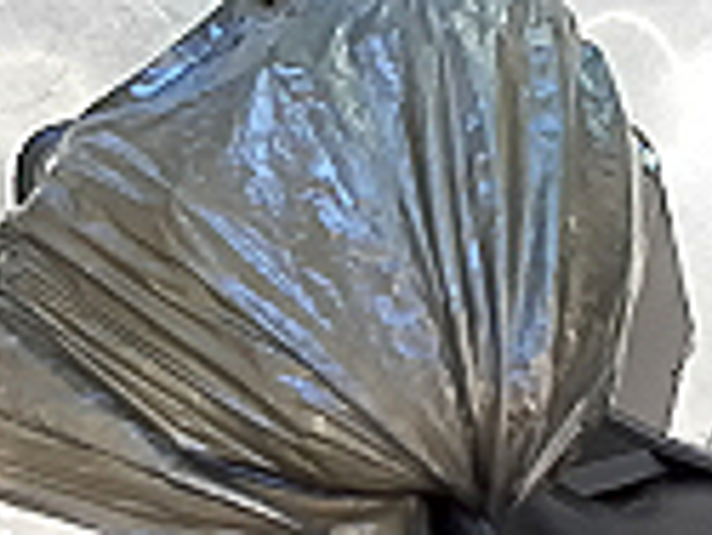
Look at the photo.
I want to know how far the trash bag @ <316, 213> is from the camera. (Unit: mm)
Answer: about 139 mm
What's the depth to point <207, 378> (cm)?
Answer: about 13.5 cm
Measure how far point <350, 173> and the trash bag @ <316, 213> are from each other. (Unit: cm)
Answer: about 1.5 cm
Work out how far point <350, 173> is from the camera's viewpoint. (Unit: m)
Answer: about 0.142 m
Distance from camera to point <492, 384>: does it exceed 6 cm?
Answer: yes
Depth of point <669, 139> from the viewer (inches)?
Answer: about 40.4 in
